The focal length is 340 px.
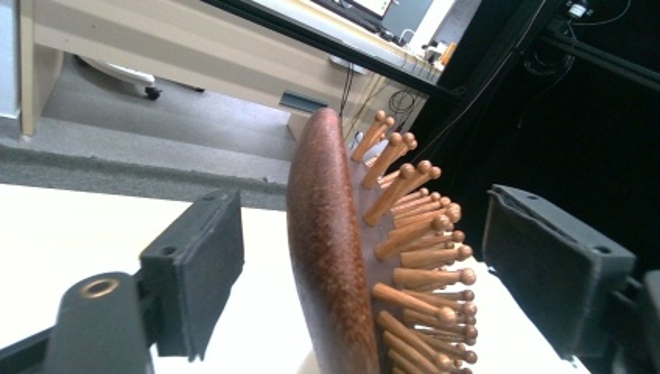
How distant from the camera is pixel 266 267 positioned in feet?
1.031

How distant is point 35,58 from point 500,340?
1.402 metres

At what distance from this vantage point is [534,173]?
1.233 metres

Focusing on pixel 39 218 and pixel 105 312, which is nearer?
pixel 105 312

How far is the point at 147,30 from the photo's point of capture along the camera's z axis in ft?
3.497

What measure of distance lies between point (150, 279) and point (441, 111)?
54.67 inches

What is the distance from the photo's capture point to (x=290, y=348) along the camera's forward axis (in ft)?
0.853

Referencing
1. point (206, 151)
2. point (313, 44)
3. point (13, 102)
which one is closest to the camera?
point (313, 44)

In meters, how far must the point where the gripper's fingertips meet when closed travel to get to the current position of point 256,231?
0.251

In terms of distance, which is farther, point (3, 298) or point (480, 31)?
point (480, 31)

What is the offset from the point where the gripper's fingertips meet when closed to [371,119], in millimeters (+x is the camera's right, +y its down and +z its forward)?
(182, -330, 1492)

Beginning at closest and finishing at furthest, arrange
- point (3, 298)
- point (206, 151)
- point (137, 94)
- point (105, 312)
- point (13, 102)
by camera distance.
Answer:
1. point (105, 312)
2. point (3, 298)
3. point (13, 102)
4. point (206, 151)
5. point (137, 94)

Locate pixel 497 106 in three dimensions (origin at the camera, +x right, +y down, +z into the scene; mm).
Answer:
(630, -304, 1274)

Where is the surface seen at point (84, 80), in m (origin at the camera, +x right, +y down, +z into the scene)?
(-1.106, -0.480, 1.505)

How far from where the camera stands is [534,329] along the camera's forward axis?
42.9 centimetres

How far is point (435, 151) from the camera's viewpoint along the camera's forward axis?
134.3 centimetres

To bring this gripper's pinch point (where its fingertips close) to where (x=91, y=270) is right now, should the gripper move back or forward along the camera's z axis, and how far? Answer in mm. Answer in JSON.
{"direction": "forward", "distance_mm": 124}

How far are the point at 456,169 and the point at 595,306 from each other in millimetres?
1427

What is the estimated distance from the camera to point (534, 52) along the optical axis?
3.923 feet

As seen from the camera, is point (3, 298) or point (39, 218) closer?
point (3, 298)

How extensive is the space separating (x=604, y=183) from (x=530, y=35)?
0.543 meters

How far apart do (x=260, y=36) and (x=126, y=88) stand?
0.852 metres

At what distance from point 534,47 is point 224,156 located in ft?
4.276

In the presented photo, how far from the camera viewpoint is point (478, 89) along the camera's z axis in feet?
4.032

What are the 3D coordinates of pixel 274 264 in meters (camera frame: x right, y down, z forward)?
(-0.054, 0.073, 0.322)

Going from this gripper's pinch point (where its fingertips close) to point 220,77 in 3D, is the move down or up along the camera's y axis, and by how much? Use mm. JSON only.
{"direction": "up", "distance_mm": 414}

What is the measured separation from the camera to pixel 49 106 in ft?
4.187
